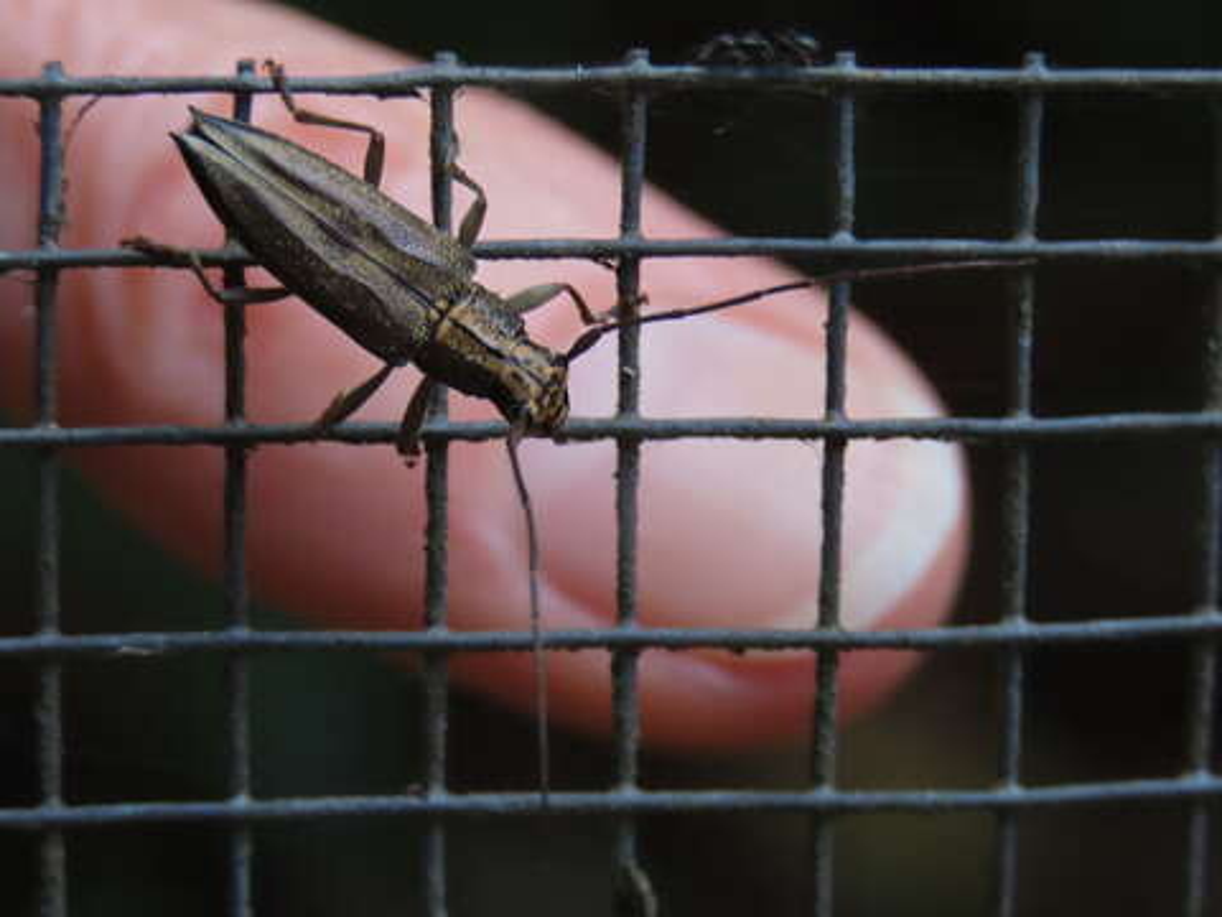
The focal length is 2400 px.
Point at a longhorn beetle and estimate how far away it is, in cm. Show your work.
Pixel: (398, 291)
Opposite edges: (176, 138), (566, 398)
Apparent size = sqrt((566 - 176)**2 + (398 - 138)**2) = 469 px
Real size ~ 1.5 cm
Depth = focal length * real size / apparent size = 2400 * 1.5 / 469 = 7.7 cm
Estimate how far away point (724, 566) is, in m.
0.087
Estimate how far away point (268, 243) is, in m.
0.074
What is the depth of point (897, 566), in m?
0.086
